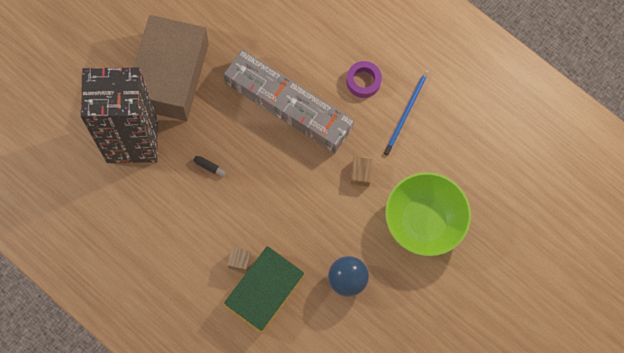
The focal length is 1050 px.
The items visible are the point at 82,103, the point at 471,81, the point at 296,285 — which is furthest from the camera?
the point at 471,81

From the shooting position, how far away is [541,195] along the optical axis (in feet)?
4.979

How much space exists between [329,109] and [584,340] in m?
0.483

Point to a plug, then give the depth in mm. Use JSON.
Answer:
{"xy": [208, 165], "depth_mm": 1500}

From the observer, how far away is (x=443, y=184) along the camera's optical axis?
1487 mm

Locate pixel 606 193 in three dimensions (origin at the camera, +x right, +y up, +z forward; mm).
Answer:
(428, -24, 1522)

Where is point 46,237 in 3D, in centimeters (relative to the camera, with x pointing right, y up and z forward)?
(-37.4, -8.7, 147.8)

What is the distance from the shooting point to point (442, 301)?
147.2cm

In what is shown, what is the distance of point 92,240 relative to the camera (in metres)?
1.479

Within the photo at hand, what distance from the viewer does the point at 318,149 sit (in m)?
1.525

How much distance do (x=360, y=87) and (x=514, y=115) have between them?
232mm

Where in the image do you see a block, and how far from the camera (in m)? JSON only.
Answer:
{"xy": [361, 171], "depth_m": 1.494}

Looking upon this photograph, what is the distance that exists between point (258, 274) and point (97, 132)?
292 millimetres

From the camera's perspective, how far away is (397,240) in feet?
4.751

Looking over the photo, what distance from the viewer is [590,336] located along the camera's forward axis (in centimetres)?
146.6

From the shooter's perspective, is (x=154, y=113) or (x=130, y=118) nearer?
(x=130, y=118)

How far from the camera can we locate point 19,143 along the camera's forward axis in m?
1.513

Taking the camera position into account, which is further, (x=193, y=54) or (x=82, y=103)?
(x=193, y=54)

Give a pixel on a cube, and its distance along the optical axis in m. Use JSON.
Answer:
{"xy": [239, 259], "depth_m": 1.452}

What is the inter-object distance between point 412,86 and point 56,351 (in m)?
1.015
